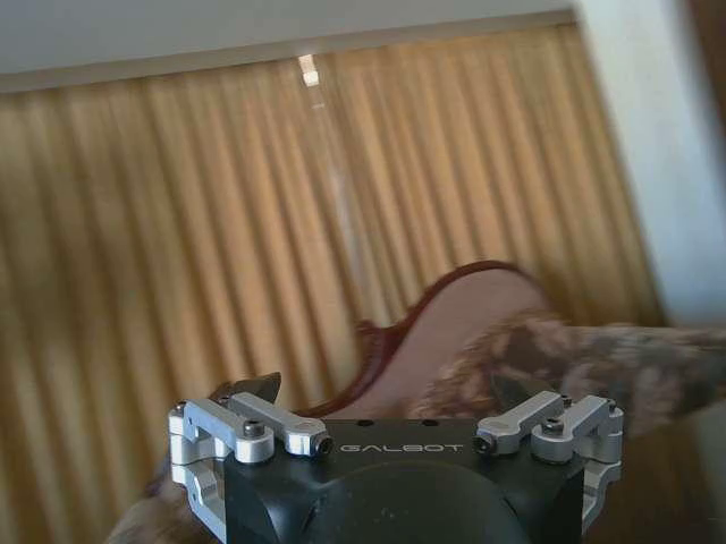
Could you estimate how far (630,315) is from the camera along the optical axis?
103.50 inches

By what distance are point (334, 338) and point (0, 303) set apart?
4.856ft

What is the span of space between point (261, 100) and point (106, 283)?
1168 millimetres

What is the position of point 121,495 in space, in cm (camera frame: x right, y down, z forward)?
(-109.9, 98.9, 200.6)

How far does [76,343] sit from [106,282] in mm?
299

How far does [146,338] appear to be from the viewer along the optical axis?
6.795ft

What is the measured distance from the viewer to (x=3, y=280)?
6.376 ft

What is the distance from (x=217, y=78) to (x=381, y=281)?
1.316 meters

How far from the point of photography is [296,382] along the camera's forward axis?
86.41 inches

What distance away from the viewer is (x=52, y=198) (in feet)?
6.619

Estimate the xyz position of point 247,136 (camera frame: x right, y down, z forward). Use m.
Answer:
(-0.586, -0.710, 2.239)

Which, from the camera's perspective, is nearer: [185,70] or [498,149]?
[185,70]

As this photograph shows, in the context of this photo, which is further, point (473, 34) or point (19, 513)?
point (473, 34)

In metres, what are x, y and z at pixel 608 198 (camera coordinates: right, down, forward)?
(1.472, -0.477, 2.682)

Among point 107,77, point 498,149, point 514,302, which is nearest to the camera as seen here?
point 514,302

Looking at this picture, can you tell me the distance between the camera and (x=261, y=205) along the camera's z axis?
7.293 ft

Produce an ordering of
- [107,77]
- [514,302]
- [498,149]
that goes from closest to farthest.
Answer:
[514,302], [107,77], [498,149]

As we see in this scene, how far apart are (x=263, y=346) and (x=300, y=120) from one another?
1.161 metres

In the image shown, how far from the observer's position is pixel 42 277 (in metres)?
1.983

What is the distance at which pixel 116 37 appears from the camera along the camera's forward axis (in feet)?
5.708

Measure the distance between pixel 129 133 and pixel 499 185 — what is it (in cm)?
195.3

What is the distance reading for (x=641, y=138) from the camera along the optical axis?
212.6 cm
